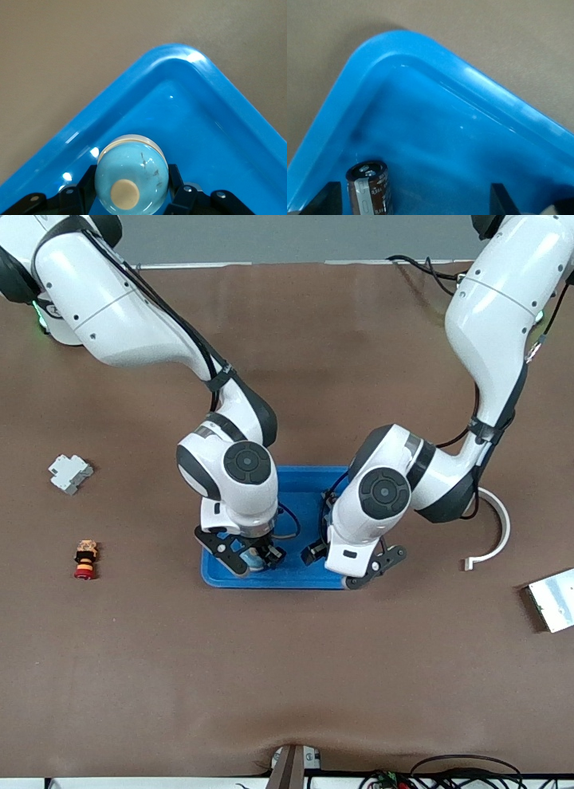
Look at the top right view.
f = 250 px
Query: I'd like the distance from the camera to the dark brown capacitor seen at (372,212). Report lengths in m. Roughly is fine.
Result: Close to 0.17 meters.
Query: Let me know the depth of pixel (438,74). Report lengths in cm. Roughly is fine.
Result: Looks like 16 centimeters.
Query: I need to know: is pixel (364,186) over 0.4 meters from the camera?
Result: Nope.
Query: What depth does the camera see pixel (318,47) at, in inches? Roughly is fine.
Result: 7 inches or so.
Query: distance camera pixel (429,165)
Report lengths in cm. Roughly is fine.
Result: Maybe 20 centimeters.
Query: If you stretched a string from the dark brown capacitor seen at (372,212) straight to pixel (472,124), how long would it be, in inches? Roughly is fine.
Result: It comes to 4 inches.
